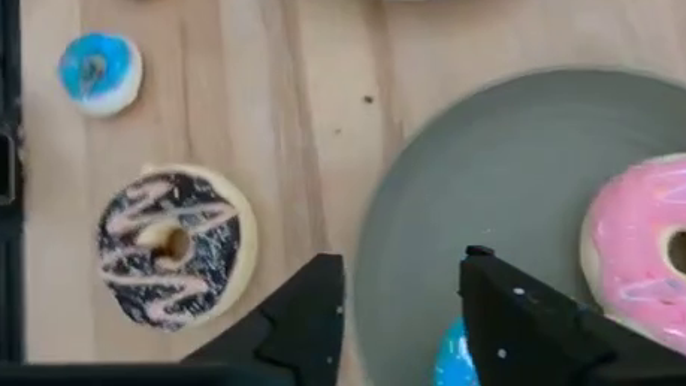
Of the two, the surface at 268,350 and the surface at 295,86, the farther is the surface at 295,86.
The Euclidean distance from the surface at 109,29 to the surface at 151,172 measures 4.3in.
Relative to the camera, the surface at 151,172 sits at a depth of 9.7in.
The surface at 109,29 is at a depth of 11.5in.
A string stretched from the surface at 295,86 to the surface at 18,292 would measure 7.7in.
